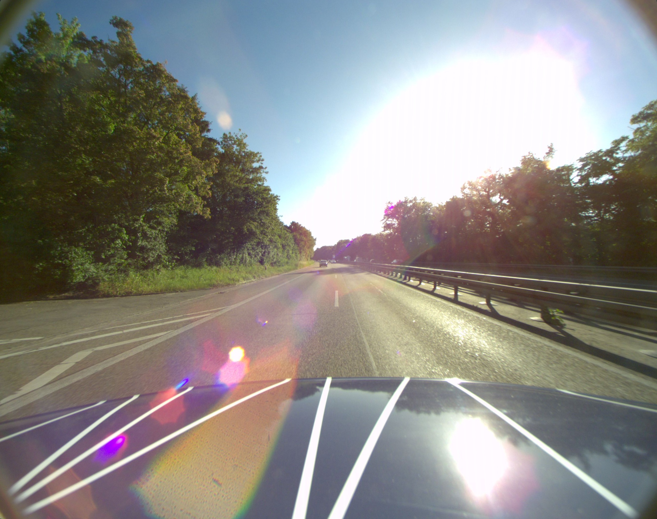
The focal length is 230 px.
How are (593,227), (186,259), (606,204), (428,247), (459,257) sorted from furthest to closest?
(428,247)
(459,257)
(593,227)
(606,204)
(186,259)

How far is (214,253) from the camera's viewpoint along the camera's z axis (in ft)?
67.9

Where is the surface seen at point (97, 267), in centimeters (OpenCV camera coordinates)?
(-1033, 24, 1026)

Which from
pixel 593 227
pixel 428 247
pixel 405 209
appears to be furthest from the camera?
pixel 405 209

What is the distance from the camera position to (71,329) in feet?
20.9

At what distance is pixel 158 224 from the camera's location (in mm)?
15444

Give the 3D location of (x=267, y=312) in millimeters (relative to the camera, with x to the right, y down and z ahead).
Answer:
(-2107, 1696, 7755)

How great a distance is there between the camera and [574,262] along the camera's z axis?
69.9 feet

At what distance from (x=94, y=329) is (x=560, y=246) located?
33.8 meters

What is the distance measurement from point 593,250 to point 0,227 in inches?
1568

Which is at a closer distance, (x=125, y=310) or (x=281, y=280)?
(x=125, y=310)

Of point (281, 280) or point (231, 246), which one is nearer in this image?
point (281, 280)

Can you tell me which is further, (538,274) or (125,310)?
(538,274)

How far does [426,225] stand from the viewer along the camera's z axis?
4814 centimetres

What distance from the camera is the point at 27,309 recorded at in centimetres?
794

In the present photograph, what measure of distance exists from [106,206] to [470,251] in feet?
136

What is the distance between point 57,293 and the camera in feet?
30.1

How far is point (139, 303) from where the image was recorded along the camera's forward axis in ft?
31.7

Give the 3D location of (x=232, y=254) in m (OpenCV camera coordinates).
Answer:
(-9.74, -0.78, 23.19)

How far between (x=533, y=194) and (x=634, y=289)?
582 inches

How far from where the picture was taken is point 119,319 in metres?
7.45

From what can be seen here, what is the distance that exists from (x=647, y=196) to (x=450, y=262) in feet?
80.5

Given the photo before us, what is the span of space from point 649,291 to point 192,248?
25567 mm
